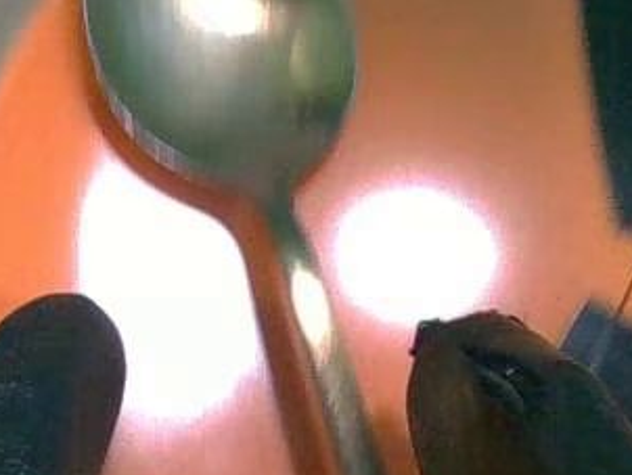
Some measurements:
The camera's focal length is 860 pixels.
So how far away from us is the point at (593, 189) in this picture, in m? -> 0.136 m
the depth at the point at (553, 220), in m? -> 0.133 m
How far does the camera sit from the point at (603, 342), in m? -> 0.127 m
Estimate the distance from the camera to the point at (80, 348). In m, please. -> 0.100 m
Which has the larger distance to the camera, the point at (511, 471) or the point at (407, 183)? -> the point at (407, 183)
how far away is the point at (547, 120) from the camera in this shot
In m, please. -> 0.139 m
